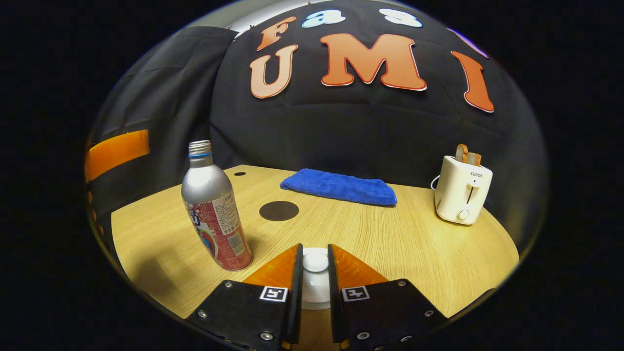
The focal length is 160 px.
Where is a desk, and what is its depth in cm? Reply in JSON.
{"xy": [415, 243], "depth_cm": 22.2}
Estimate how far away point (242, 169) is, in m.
0.72
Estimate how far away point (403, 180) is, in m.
0.50
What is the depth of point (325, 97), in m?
0.50
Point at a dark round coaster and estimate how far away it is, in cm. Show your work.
Pixel: (279, 210)
Edge pixels: (259, 211), (299, 211)
Apparent size = 299 − 259 = 40 px
Actual size ≈ 9.7 cm
Depth = focal length × actual size ÷ apparent size = 160 × 9.7 ÷ 40 = 38.8 cm
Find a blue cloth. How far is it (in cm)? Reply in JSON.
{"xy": [341, 187], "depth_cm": 45.8}
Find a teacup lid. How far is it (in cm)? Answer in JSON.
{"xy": [315, 261], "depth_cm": 11.8}
